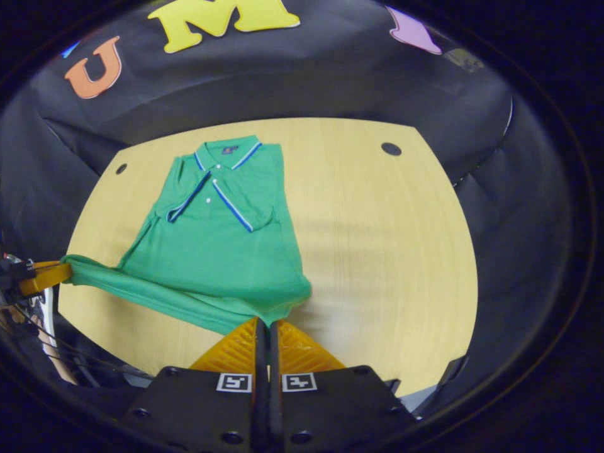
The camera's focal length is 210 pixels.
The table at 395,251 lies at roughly 32 cm from the camera.
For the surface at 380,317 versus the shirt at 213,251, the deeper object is the shirt at 213,251.
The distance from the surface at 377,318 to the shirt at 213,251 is 30 cm.
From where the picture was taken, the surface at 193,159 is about 45 cm away.
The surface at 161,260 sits 32 cm from the camera.
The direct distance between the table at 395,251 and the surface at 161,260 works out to 43 cm.
